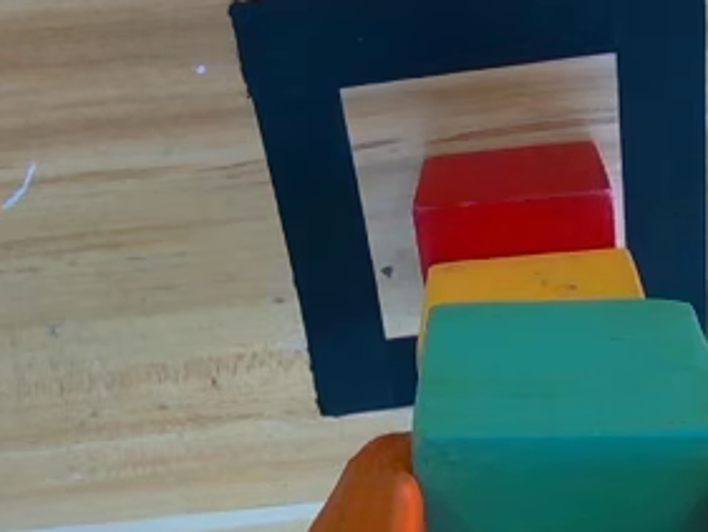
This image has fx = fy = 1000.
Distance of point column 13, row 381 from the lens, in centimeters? Approximately 27.1 cm
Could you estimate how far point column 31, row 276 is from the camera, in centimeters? Approximately 26.0 cm
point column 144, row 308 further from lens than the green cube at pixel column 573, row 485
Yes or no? Yes
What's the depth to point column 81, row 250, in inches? Approximately 10.1 in
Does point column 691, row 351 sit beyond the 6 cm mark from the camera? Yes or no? Yes
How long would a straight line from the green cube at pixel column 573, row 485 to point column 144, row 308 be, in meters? Approximately 0.163 m
